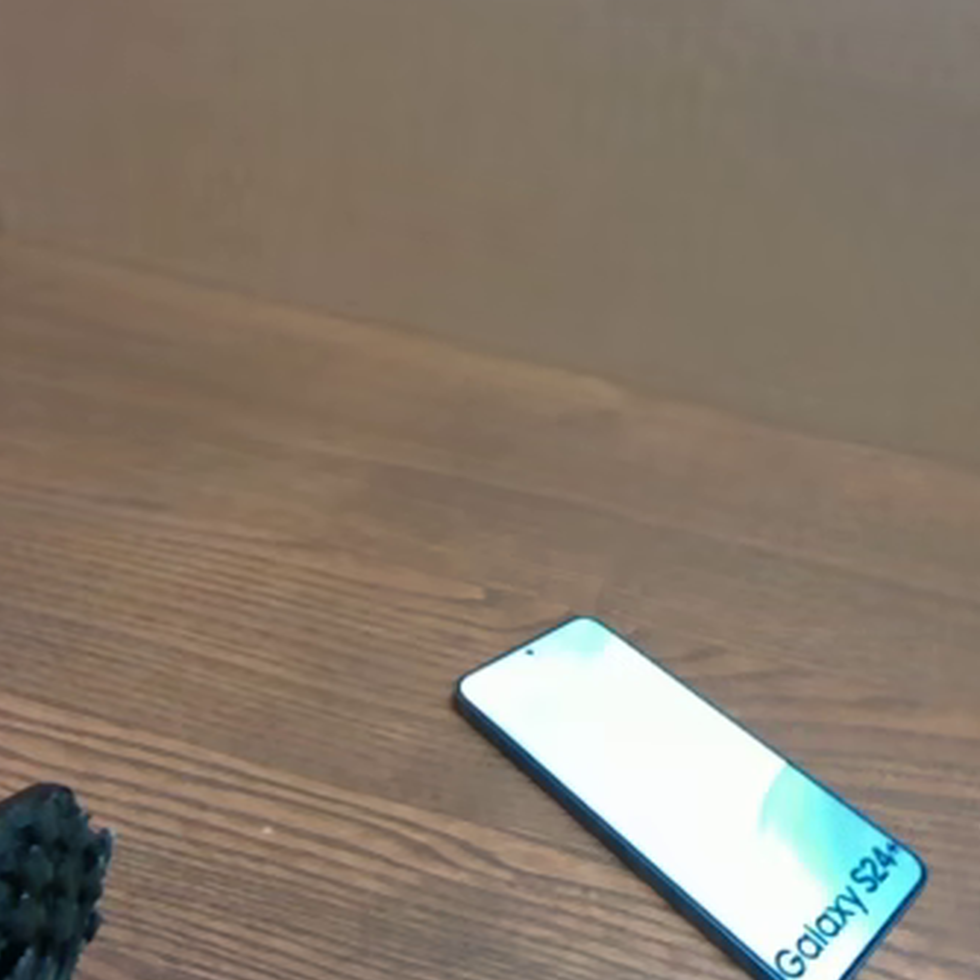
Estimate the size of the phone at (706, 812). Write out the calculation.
Actual size ~ 15.6 cm
Edges: (507, 654), (874, 947)
Apparent size = sqrt((874 - 507)**2 + (947 - 654)**2) = 470 px
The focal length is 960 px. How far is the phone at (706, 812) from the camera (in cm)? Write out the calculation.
Distance from the camera = focal length * actual size / apparent size = 960 * 15.6 / 470 = 31.9 cm
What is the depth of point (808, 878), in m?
0.296
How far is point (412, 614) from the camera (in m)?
0.386
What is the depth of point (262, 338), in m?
0.588
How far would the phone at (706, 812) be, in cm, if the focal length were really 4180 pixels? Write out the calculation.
Distance from the camera = focal length * actual size / apparent size = 4180 * 15.6 / 470 = 138.7 cm
